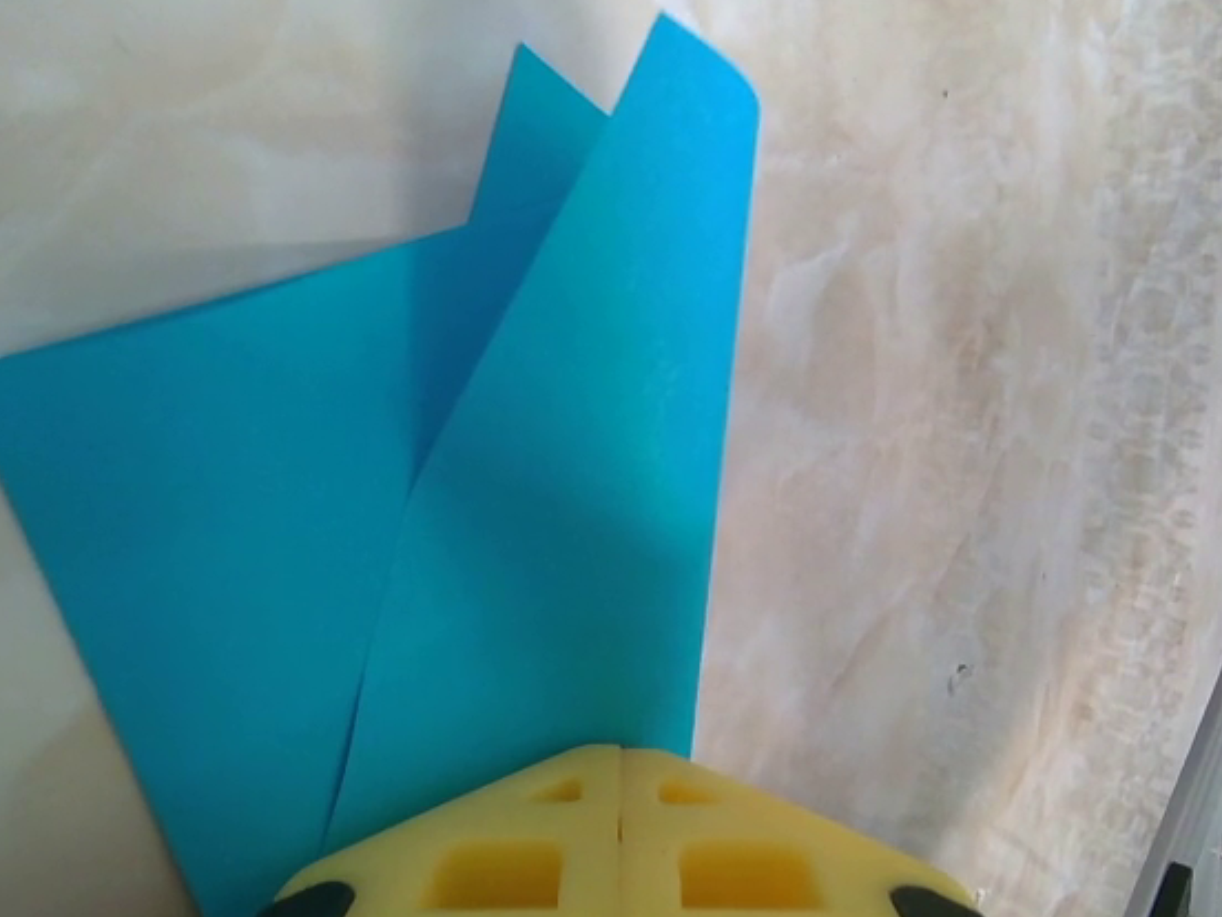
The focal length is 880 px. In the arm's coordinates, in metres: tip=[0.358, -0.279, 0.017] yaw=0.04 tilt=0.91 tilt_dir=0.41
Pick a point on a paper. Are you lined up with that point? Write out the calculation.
Paper: pixel (366, 519)
Where the gripper would land if lowered straight down: (588, 776)
Error right in the picture ≈ -0.026 m
Error up in the picture ≈ 0.033 m
Picture right, in the arm's axes = (cos(yaw), sin(yaw)) = (cos(0.04), sin(0.04)) = (0.999, 0.040)
Picture up, in the arm's axes = (-sin(yaw), cos(yaw)) = (-0.040, 0.999)
Move = error right * picture right + error up * picture up = -0.026 * (0.999, 0.040) + 0.033 * (-0.040, 0.999) = (-0.027, 0.032) m
New position = tip + move = (0.358, -0.279) + (-0.027, 0.032) = (0.331, -0.247) m
Length of the move = sqrt((-0.027)^2 + 0.032^2) = 0.042 m
Lined up (within 0.02 m)? 0.042 >= 0.02, so no
